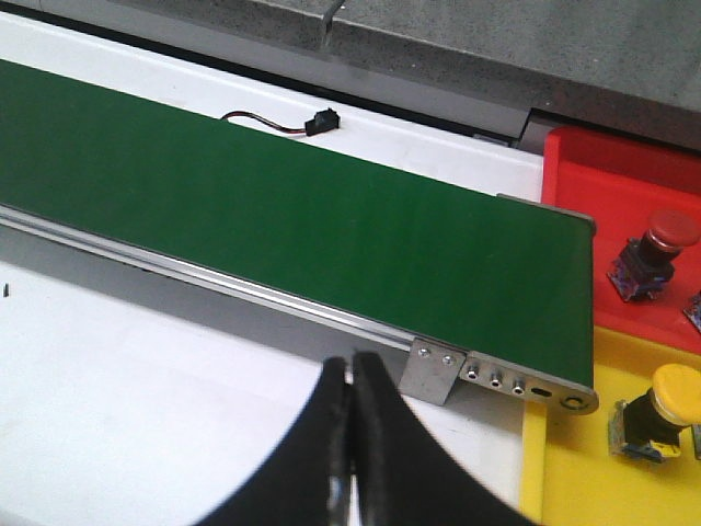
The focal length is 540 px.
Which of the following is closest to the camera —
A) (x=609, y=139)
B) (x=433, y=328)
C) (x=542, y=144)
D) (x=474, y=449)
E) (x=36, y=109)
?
(x=433, y=328)

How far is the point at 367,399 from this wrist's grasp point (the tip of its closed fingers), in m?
0.03

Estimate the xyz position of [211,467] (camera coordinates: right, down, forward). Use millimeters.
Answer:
(-84, 135, 339)

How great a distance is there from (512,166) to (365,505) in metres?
0.53

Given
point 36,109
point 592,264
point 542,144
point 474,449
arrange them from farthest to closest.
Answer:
point 542,144 → point 36,109 → point 592,264 → point 474,449

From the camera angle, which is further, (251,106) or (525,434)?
(251,106)

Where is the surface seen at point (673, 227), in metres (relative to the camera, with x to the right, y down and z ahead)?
(0.246, -0.017, 0.411)

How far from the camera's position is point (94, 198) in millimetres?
384

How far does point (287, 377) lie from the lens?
1.262 feet

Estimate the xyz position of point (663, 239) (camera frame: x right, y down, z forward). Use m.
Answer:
(0.237, -0.008, 0.409)

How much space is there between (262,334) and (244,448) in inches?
3.38

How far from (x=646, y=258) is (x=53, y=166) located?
1.510 ft

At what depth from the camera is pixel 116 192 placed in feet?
1.28

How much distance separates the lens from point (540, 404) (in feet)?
1.17

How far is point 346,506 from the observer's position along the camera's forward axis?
67mm

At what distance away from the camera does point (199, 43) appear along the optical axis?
0.62m

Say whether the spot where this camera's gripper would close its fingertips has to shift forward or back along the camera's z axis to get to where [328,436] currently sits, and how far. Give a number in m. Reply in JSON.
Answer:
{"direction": "back", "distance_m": 0.036}

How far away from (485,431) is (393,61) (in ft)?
1.21

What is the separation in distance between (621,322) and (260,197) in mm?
285

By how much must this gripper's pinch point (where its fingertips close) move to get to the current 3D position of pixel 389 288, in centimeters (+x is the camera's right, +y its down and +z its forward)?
(2.5, -0.6, 24.1)

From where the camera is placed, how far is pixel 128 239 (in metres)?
0.36

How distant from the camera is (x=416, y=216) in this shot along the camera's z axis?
0.41 metres

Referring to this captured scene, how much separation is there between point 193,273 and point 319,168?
0.441 feet

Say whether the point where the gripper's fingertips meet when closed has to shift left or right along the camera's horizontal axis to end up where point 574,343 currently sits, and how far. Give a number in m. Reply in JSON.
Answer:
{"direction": "right", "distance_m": 0.141}

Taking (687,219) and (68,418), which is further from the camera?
(687,219)

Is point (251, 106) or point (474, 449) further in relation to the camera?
point (251, 106)

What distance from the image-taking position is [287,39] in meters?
0.57
